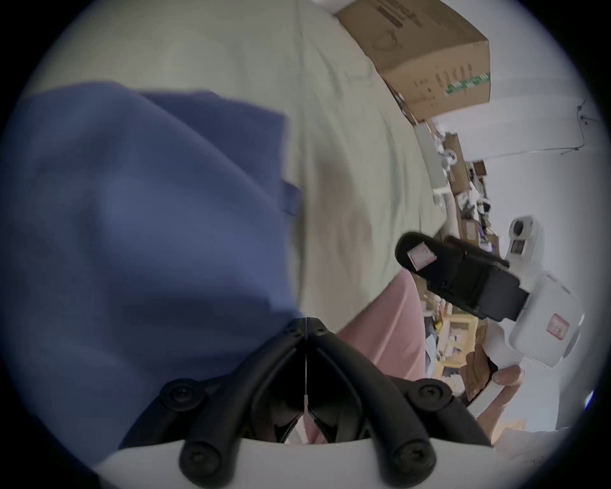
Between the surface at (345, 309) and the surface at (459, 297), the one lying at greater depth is the surface at (345, 309).
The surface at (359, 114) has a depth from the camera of 0.210 meters.
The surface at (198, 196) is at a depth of 0.080 meters.
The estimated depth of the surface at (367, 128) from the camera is 0.216 meters.
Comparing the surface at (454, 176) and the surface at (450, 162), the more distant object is the surface at (454, 176).
